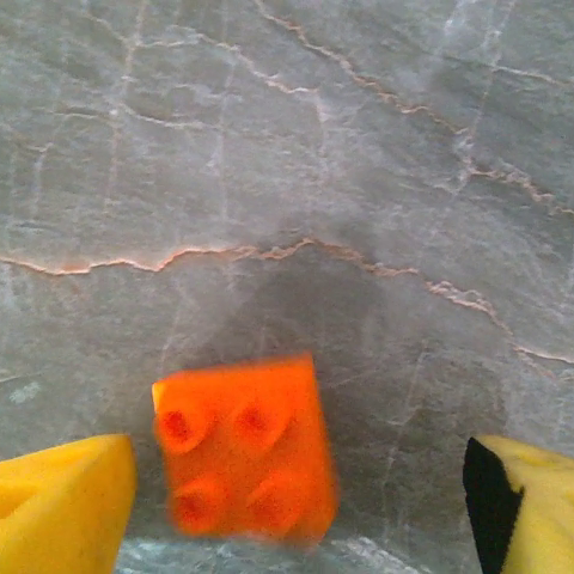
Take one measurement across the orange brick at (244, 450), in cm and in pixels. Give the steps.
Actual span ≈ 3.2 cm
Edge pixels: (233, 366), (256, 536)
Span in the image = √((256 − 233)² + (536 − 366)²) = 172 px
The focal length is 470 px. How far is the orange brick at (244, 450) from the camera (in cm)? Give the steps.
Distance from the camera = focal length × actual span / span in the image = 470 × 3.2 / 172 = 8.7 cm
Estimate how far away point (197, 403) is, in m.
0.09
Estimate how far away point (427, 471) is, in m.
0.10
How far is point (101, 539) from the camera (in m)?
0.09
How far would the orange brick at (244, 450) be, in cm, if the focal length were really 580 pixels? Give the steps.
Distance from the camera = focal length × actual span / span in the image = 580 × 3.2 / 172 = 10.8 cm
